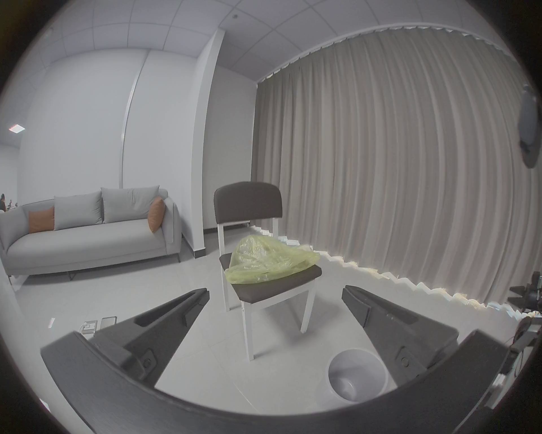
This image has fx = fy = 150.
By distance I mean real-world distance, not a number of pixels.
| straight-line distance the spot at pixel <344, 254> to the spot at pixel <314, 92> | 2.08 m |
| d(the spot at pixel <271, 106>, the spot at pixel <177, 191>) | 1.99 m |
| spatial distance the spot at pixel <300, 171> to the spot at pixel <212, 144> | 1.41 m |
